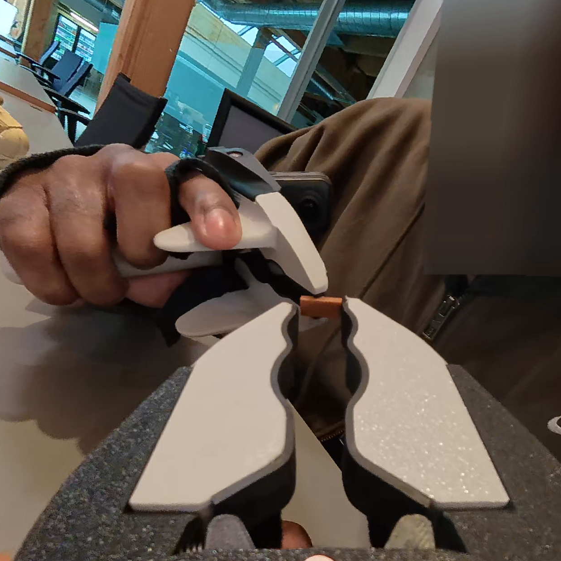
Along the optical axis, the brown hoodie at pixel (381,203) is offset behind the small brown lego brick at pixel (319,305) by 19.4 cm.
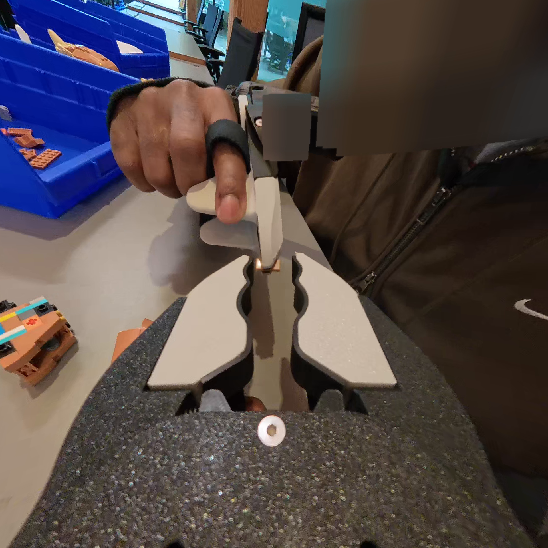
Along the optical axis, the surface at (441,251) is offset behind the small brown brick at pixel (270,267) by 5.3 cm.
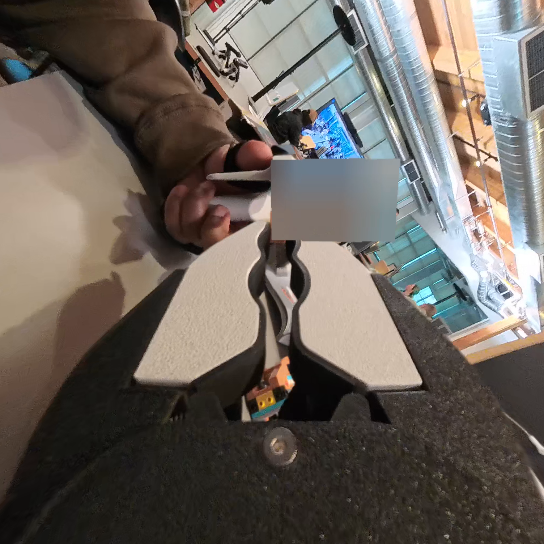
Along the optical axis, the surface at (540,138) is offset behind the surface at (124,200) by 230.3 cm.
